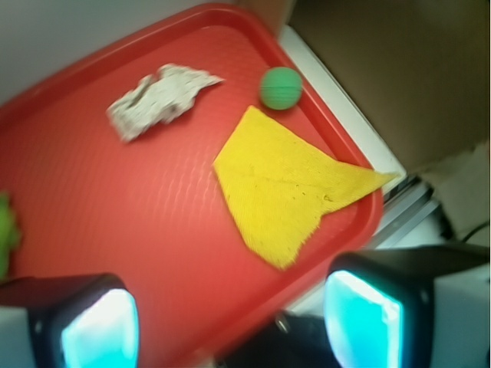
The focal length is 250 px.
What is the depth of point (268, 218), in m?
0.241
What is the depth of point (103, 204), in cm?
24.0
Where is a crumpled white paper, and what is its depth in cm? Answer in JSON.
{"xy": [157, 100], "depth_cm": 25.1}
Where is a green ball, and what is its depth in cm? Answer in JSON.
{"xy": [280, 87], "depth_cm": 24.2}
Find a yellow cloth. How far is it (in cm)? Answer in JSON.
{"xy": [285, 183], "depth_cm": 24.9}
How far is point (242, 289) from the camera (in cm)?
23.3
